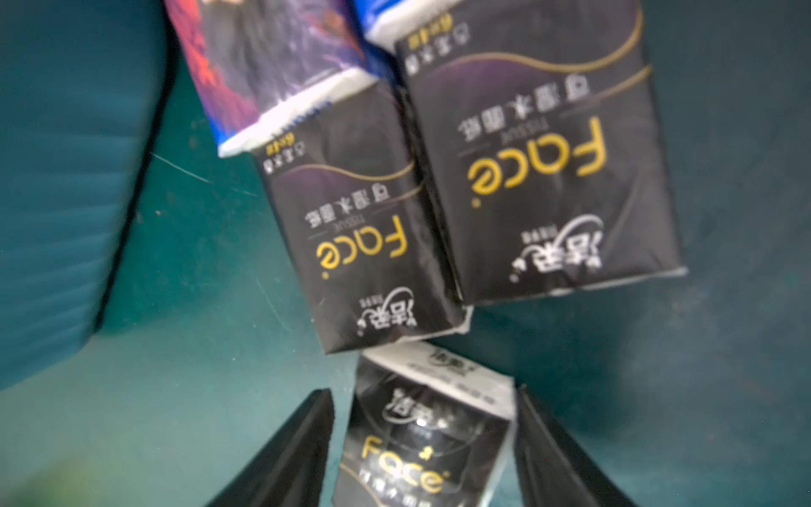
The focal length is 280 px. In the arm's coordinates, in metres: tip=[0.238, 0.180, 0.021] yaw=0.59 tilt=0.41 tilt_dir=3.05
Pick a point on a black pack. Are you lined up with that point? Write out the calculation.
Black pack: at (528, 76)
Spot straight below the gripper: (408, 413)
Offset right in the picture: about 0.028 m
Offset up in the picture: about 0.089 m
Picture right, in the arm's axes = (cos(yaw), sin(yaw)) = (cos(0.59), sin(0.59)) = (0.831, 0.556)
Picture up, in the arm's axes = (-sin(yaw), cos(yaw)) = (-0.556, 0.831)
Move = offset right * picture right + offset up * picture up = 0.028 * (0.831, 0.556) + 0.089 * (-0.556, 0.831) = (-0.026, 0.090) m
New position = tip + move = (0.238, 0.180) + (-0.026, 0.090) = (0.212, 0.270) m
Length of the move = sqrt((-0.026)^2 + 0.090^2) = 0.094 m
Lined up (within 0.02 m)? 0.094 >= 0.02, so no
